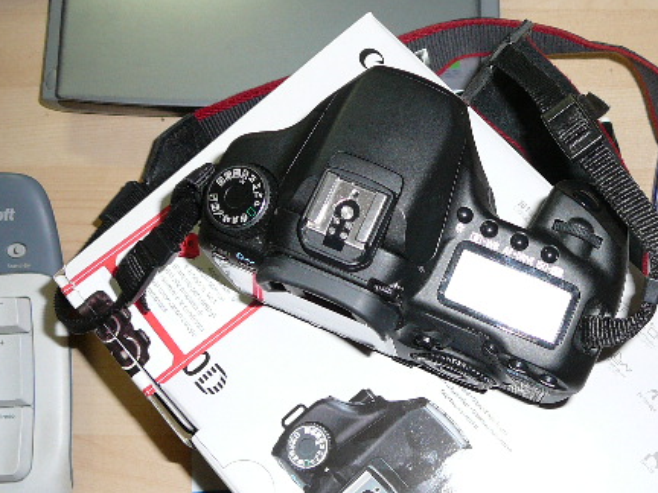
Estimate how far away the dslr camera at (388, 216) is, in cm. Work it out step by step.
Edges: (231, 143), (620, 305)
True size ≈ 15.3 cm
Size in the image = √((620 − 231)² + (305 − 143)²) = 421 px
Focal length ≈ 990 px
Distance from the camera = focal length × true size ÷ size in the image = 990 × 15.3 ÷ 421 = 36.0 cm
